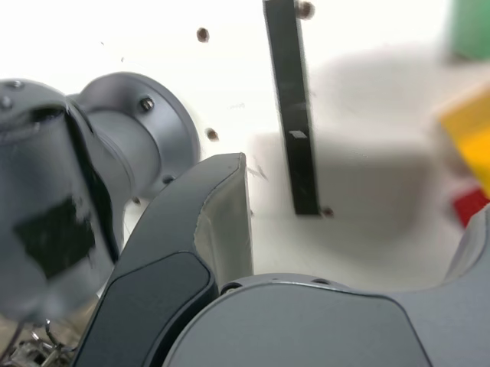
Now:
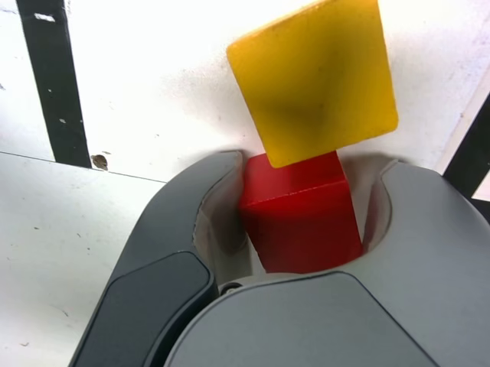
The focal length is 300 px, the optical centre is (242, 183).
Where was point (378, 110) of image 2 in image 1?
out of view
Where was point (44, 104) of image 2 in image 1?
[293, 182]
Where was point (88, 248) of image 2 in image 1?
[313, 273]
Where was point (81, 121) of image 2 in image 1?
[317, 188]
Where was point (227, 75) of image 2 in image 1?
[428, 142]
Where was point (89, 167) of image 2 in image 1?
[321, 218]
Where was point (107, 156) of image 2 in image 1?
[333, 209]
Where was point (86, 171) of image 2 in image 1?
[317, 220]
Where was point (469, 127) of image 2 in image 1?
out of view
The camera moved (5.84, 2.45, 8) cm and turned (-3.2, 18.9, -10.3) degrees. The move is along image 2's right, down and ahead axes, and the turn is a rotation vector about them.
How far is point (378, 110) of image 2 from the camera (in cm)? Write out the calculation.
In image 1: out of view, so can't triangulate
Depth by eye ≈ 8.5 cm
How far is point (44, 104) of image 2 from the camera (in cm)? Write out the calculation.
In image 1: (293, 182)
Lens distortion: small
Without the rotation = (293, 182) rotated by (3.2, -18.9, 10.3) degrees = (195, 165)
Shift in x = 195 - 44 = 151 px
Pixels from centre = 195 - 242 = -47 px
Depth = (focal length * move right - pixels from centre * move ahead) / shift = (300 * 5.84 - (-47) * 8) / 151 = (1752 - (-376)) / 151 = 2128 / 151 = 14.1 cm
